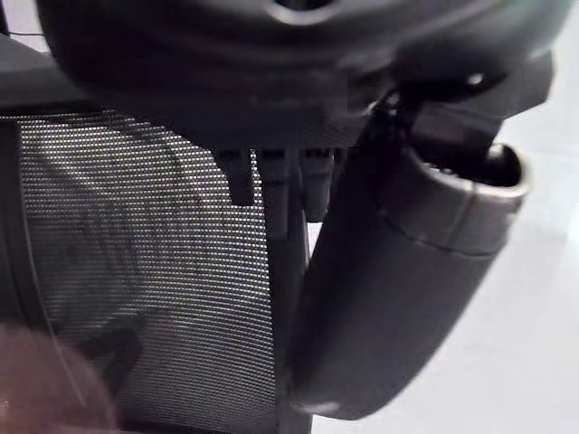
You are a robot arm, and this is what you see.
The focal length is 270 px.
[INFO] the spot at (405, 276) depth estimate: 6.1 centimeters.
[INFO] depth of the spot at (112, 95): 5.9 centimeters.
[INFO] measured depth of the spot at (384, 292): 6.4 centimeters.
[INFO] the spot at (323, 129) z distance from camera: 6.9 centimeters.
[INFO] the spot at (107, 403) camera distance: 28.8 centimeters.
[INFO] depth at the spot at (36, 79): 17.8 centimeters.
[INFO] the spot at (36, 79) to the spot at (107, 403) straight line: 30.7 centimeters.
